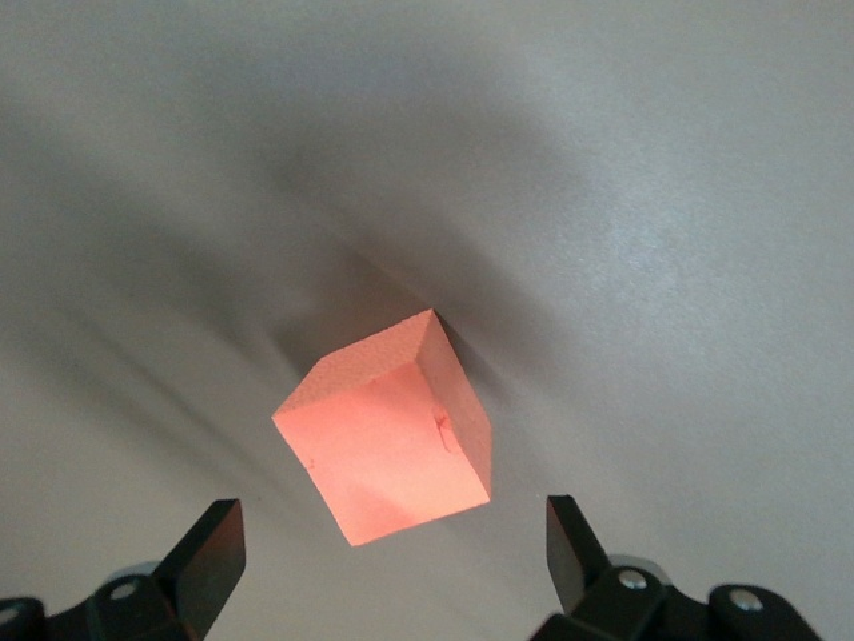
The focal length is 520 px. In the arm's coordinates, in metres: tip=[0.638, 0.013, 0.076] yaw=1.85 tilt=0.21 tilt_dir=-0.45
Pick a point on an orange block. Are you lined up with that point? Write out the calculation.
Orange block: at (387, 426)
Where the gripper would land: (404, 485)
Error right in the image ≈ -0.005 m
Error up in the image ≈ 0.021 m
Image right, in the arm's axes = (cos(yaw), sin(yaw)) = (cos(1.85), sin(1.85)) = (-0.276, 0.961)
Image up, in the arm's axes = (-sin(yaw), cos(yaw)) = (-0.961, -0.276)
Move = error right · image right + error up · image up = -0.005 · (-0.276, 0.961) + 0.021 · (-0.961, -0.276) = (-0.019, -0.011) m
New position = tip + move = (0.638, 0.013) + (-0.019, -0.011) = (0.619, 0.002) m
Length of the move = √((-0.019)² + (-0.011)²) = 0.022 m
Lined up (within 0.02 m)? 0.022 ≥ 0.02, so no
